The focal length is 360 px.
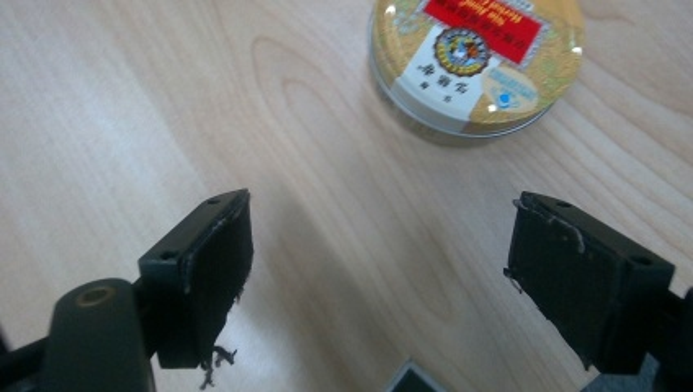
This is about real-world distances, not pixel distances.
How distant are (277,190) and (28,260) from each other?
0.283 feet

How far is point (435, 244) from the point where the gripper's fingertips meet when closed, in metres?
0.028

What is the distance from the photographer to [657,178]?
0.435ft

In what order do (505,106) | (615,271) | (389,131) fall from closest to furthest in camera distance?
(615,271) < (505,106) < (389,131)

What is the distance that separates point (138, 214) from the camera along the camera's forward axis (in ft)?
0.404

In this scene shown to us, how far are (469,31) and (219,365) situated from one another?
0.136m

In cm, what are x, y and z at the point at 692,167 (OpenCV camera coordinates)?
(13.1, -1.1, 13.4)

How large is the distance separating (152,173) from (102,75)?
0.045 metres

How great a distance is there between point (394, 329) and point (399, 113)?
0.253 ft

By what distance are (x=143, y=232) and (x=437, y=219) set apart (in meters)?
0.103

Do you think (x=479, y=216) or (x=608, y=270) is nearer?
(x=608, y=270)

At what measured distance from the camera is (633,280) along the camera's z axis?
6.1cm

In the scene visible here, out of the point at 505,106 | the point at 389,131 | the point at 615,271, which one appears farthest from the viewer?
the point at 389,131

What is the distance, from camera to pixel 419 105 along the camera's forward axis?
0.369ft

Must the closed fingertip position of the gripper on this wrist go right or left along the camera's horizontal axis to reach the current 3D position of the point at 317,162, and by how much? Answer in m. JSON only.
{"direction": "left", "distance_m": 0.019}

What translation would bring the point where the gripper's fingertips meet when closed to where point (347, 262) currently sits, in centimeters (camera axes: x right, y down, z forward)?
(-0.8, 1.6, 1.0)

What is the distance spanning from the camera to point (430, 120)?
0.115 metres

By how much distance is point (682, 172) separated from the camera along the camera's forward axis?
0.133 metres

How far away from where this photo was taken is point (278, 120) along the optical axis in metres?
0.132

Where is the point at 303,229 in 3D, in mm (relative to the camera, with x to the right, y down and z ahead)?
(-15, 12, 124)

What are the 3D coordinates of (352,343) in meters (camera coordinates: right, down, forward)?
(0.002, 0.049, 0.117)

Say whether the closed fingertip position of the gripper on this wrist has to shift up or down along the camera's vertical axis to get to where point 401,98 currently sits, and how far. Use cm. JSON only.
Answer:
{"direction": "up", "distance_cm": 3.8}

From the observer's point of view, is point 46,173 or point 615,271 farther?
point 46,173

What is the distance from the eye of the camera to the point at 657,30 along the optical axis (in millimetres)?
144

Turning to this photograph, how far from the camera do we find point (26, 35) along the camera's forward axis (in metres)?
0.136

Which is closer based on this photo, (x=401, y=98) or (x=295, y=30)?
(x=401, y=98)
